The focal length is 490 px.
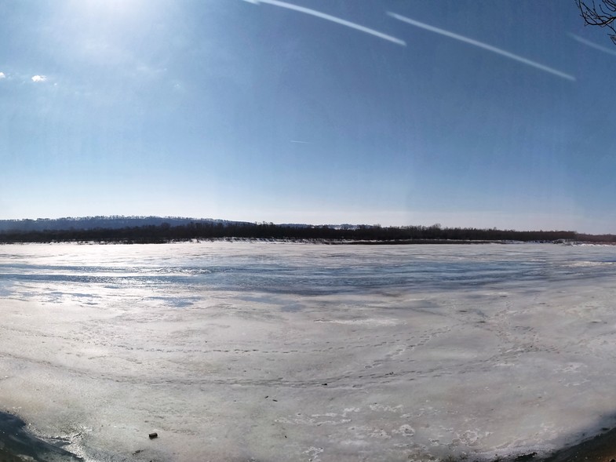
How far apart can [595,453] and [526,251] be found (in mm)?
41019

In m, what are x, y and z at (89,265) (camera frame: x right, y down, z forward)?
(-11.09, 1.84, 29.99)

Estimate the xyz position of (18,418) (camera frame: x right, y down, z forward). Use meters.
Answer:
(-3.44, 2.34, 7.20)

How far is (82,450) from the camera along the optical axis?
6035 millimetres

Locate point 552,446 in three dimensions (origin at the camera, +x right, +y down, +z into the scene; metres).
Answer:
(2.59, 2.30, 4.77)

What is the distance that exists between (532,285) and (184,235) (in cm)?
6570

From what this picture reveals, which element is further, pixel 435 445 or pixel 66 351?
pixel 66 351

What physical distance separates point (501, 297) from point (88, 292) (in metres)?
13.2

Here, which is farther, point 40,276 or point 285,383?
point 40,276

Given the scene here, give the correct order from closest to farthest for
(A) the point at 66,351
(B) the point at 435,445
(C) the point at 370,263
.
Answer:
(B) the point at 435,445, (A) the point at 66,351, (C) the point at 370,263

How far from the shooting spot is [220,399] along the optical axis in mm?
7074

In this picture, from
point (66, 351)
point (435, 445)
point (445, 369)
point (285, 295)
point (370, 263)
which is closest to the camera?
point (435, 445)

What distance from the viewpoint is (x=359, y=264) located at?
2656 centimetres

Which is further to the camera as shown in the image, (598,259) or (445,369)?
(598,259)

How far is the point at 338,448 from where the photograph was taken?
5.31m

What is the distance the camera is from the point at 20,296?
17822mm

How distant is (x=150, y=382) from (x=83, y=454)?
2.16 m

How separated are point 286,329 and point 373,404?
485 cm

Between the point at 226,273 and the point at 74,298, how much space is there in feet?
22.7

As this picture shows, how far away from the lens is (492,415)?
5.63 metres

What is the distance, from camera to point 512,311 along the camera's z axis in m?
11.9

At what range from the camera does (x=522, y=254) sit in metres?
36.5

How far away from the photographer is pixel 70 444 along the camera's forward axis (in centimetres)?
625
